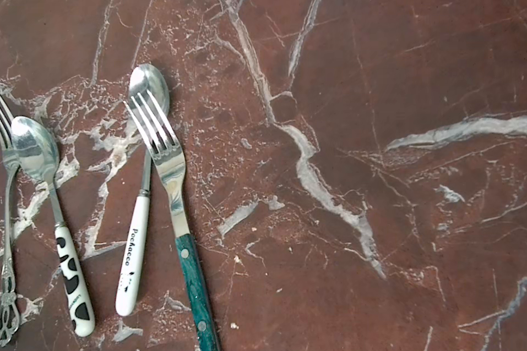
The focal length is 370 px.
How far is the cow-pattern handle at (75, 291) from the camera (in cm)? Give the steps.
Actual span ≈ 8.6 cm
Edge pixels: (58, 224), (87, 335)
Span in the image = √((87 - 58)² + (335 - 224)²) = 115 px
Distance = focal length × actual span / span in the image = 370 × 8.6 / 115 = 27.7 cm
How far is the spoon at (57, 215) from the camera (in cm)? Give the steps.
Actual span ≈ 17.1 cm
Edge pixels: (25, 117), (94, 325)
Span in the image = √((94 - 25)² + (325 - 117)²) = 219 px
Distance = focal length × actual span / span in the image = 370 × 17.1 / 219 = 28.9 cm
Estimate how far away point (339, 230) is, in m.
0.234
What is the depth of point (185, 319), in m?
0.256
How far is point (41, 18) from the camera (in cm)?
35.9
